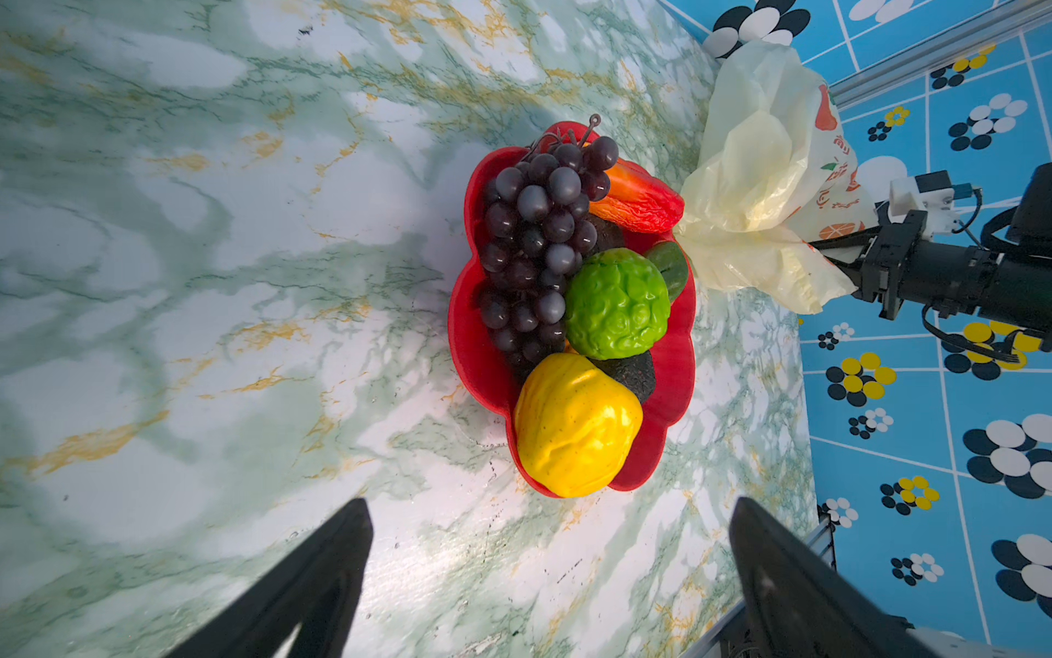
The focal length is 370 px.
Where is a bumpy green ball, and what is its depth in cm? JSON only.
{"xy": [619, 307], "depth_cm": 20.9}
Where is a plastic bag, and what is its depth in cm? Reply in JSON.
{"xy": [772, 193], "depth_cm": 34.9}
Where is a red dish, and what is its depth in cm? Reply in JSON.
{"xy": [487, 378], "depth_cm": 21.9}
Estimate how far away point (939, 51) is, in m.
0.589
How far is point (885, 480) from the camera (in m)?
0.623
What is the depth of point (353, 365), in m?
0.207
